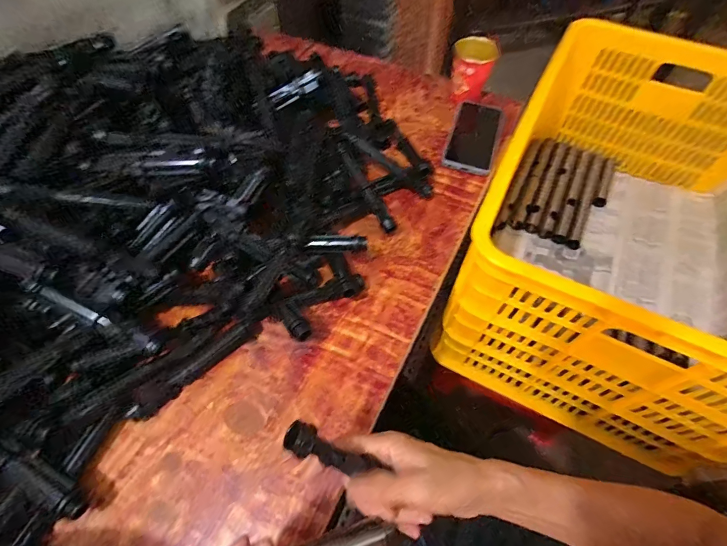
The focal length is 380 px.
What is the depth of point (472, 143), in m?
0.61
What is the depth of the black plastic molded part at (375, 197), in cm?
51.8
